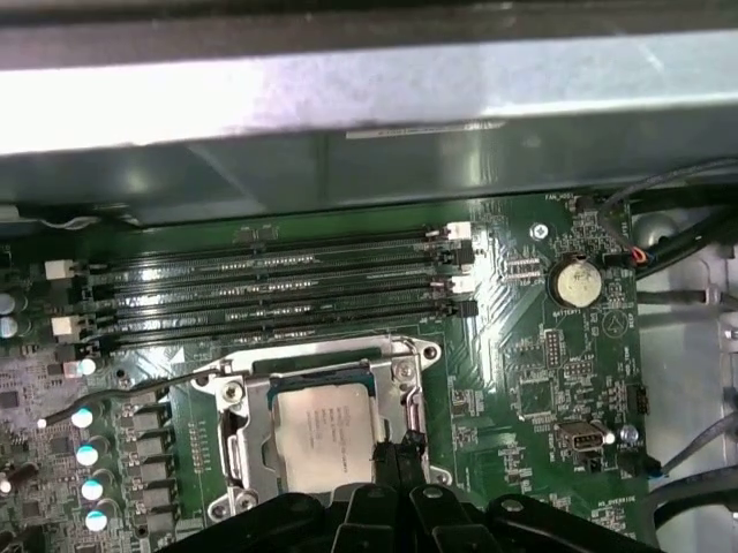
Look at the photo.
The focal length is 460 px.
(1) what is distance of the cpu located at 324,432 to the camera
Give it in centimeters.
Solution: I'd estimate 18.3 centimeters.
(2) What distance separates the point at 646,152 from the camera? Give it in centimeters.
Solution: It's about 13.6 centimeters away.
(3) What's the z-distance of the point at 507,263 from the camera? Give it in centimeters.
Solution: About 19.7 centimeters.
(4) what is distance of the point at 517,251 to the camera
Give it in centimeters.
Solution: The camera is 19.7 centimeters from the point at 517,251.
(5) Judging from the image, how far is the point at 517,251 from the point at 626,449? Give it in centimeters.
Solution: Best guess: 10.5 centimeters.
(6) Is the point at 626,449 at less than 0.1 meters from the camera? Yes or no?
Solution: No.
